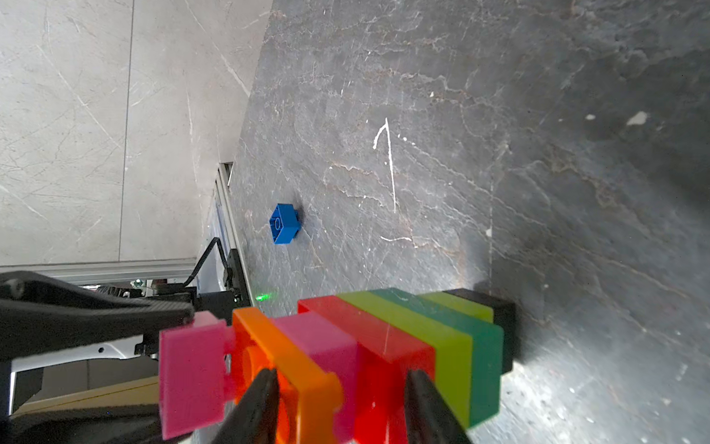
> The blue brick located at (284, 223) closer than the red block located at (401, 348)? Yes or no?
no
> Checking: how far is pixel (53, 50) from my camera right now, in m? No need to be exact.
0.46 metres
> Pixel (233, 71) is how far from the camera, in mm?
586 millimetres
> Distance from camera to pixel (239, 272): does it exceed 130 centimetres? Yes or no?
no
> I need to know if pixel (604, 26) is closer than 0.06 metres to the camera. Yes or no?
no
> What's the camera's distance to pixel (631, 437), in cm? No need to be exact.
14 centimetres
